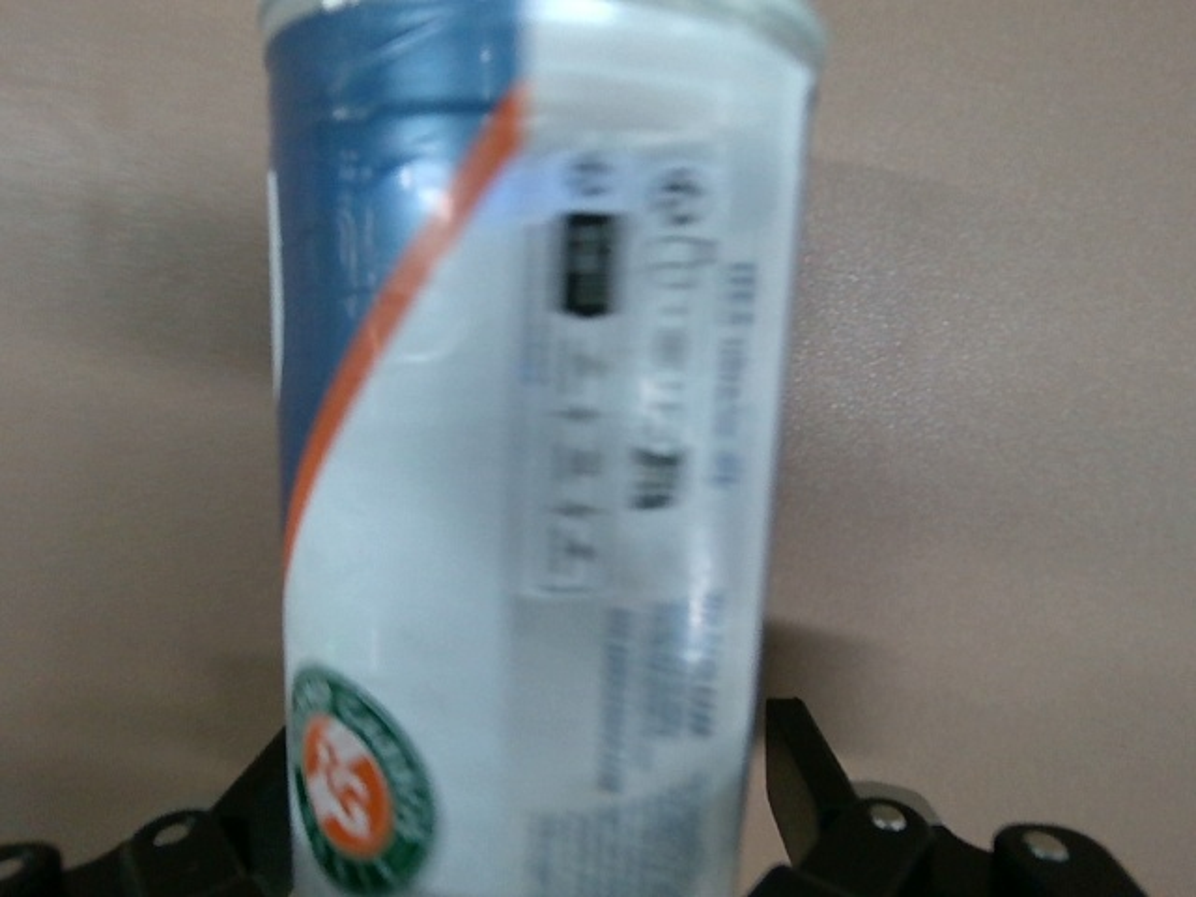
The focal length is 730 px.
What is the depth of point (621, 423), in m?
0.085
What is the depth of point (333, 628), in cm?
9.1
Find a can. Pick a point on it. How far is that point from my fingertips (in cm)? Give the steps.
Where the fingertips would meet: pixel (555, 714), depth ~ 16.4 cm
Can: pixel (542, 468), depth ~ 8.4 cm
Ahead = object depth - fingertip depth = 8.4 - 16.4 = -8.0 cm
Right of the fingertips ~ 0.4 cm
Down from the fingertips ~ -5.8 cm
Straight-line distance = sqrt(ahead**2 + right**2 + down**2) = sqrt((-8.0)**2 + 0.4**2 + (-5.8)**2) = 9.9 cm
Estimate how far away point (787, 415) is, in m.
0.154
